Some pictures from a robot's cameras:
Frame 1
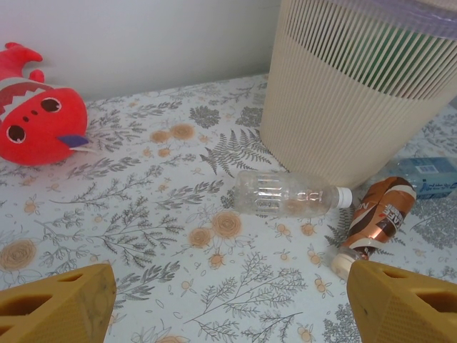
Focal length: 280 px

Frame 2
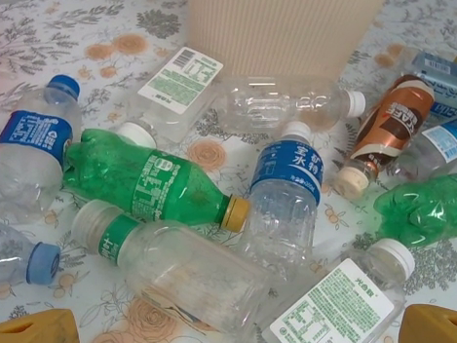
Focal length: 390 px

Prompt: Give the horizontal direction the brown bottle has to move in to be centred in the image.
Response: left

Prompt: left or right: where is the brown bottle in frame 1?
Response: right

